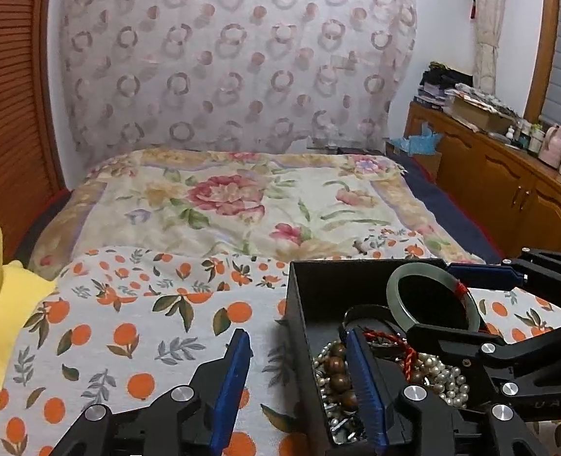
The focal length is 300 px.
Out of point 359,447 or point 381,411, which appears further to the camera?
point 359,447

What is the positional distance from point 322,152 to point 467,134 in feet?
3.292

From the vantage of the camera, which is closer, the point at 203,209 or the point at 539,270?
the point at 539,270

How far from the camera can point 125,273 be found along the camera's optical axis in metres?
0.490

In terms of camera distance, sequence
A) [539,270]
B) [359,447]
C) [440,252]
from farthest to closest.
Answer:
[440,252] → [539,270] → [359,447]

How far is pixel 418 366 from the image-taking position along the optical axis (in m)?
0.175

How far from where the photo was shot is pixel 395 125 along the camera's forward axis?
6.809ft

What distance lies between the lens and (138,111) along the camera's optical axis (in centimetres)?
167.5

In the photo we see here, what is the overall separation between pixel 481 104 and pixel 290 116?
120.8 cm

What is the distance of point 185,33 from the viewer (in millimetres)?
1480

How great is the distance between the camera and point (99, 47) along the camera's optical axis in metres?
1.367

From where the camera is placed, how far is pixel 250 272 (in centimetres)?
66.1

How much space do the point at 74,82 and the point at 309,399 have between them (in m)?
2.153

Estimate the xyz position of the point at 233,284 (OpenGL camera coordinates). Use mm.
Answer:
(-99, -117, -617)

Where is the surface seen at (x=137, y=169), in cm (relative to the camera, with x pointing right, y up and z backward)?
(-54.4, 23.2, -104.2)

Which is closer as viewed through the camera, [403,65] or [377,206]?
[377,206]

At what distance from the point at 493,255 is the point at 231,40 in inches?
69.40

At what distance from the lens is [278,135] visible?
78.07 inches

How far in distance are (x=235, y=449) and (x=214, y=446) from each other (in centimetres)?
11.4

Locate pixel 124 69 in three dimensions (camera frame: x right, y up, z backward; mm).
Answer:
(-975, 1008, -1501)

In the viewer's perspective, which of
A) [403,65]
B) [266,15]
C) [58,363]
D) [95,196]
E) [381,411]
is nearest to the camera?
[381,411]

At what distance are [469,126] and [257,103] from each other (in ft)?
4.320

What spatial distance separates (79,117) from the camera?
5.182ft
